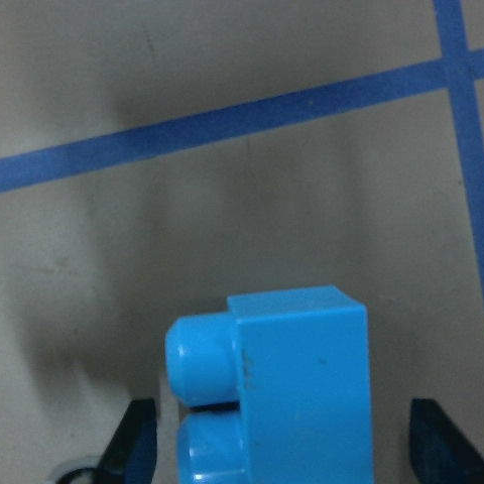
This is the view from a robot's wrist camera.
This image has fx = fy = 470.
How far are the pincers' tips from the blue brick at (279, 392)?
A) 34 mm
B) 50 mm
A
